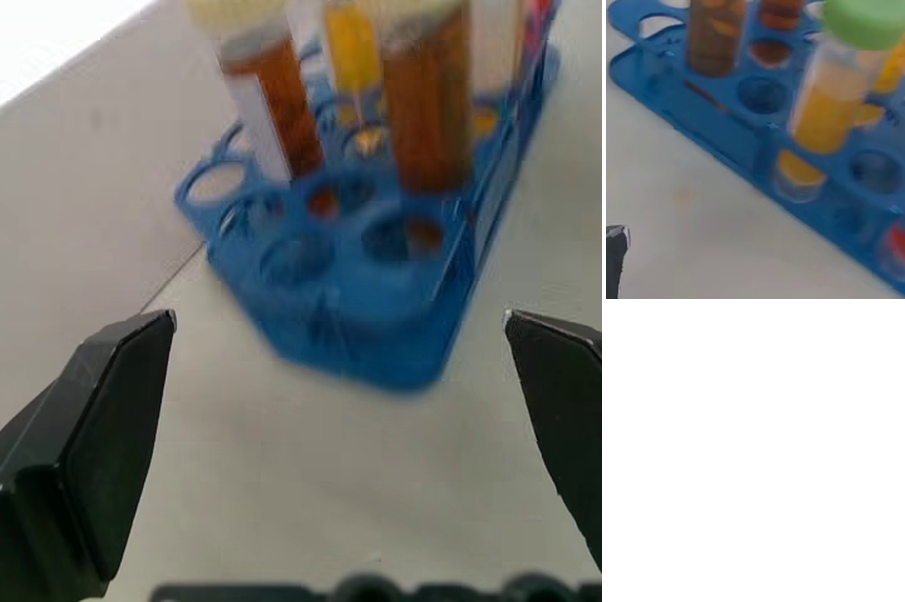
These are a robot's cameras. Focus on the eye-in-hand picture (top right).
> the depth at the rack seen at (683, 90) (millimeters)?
around 280 mm
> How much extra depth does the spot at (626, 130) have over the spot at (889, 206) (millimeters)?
around 63 mm
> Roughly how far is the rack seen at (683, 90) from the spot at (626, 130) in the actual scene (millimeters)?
around 42 mm
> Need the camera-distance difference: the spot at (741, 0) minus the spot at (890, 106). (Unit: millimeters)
around -37 mm
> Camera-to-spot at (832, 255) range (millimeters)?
around 265 mm
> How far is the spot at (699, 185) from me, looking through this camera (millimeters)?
around 275 mm
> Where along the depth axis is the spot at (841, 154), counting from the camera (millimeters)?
around 238 mm
